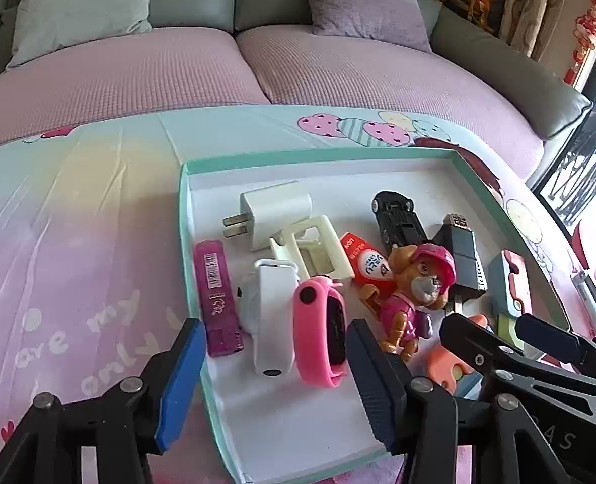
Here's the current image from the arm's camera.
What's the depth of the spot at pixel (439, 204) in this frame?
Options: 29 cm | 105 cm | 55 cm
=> 29 cm
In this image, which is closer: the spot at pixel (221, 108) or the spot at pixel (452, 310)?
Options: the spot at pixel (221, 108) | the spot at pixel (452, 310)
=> the spot at pixel (452, 310)
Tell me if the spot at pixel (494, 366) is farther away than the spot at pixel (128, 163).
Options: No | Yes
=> No
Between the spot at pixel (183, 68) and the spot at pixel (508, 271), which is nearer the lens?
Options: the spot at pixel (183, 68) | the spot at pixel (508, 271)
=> the spot at pixel (508, 271)
